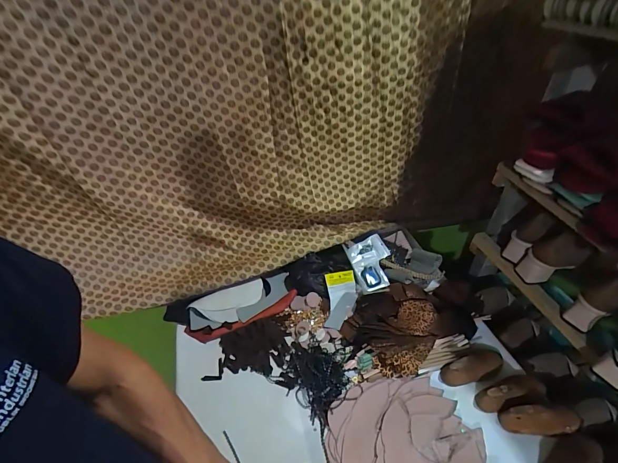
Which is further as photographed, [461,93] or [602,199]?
[461,93]

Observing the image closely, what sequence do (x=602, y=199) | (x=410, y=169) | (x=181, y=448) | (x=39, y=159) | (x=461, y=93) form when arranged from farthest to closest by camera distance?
(x=410, y=169), (x=461, y=93), (x=39, y=159), (x=602, y=199), (x=181, y=448)

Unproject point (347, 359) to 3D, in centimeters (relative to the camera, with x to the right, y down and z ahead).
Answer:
(8.1, 27.2, 66.2)

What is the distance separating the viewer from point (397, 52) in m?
0.62

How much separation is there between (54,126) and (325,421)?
0.73 metres

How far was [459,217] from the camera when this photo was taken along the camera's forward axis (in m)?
1.02

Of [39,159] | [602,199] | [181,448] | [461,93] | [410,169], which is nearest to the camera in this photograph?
[181,448]

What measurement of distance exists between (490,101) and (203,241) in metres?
0.81

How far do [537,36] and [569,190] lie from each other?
403 millimetres

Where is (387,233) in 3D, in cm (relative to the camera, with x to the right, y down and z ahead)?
(22.6, 0.7, 89.6)

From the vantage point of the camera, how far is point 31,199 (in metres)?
0.66

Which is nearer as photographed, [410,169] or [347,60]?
[347,60]

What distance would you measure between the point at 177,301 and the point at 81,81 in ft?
1.59

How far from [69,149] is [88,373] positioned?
0.48 meters

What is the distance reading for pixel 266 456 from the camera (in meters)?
0.56

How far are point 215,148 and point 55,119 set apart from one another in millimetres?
279

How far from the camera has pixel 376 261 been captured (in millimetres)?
816

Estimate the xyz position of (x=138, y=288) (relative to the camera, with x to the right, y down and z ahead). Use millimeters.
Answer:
(-422, 141, 770)

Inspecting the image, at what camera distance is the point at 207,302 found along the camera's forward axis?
755mm

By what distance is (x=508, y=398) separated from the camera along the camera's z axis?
570 millimetres

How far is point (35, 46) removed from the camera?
1.625ft

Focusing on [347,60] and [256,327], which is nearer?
[347,60]

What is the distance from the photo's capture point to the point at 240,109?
2.101ft
